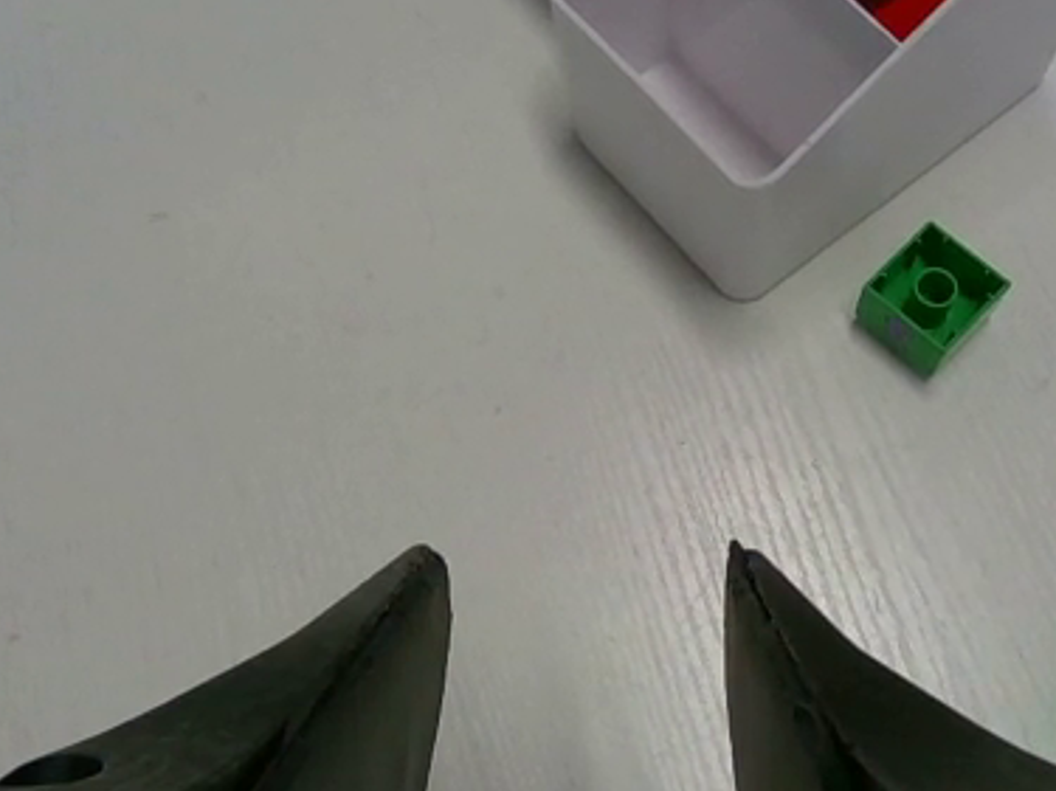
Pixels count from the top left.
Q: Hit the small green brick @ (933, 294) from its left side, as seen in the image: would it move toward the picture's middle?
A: no
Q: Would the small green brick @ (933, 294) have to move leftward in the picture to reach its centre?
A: yes
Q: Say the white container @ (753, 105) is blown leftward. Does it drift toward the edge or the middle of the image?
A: the middle
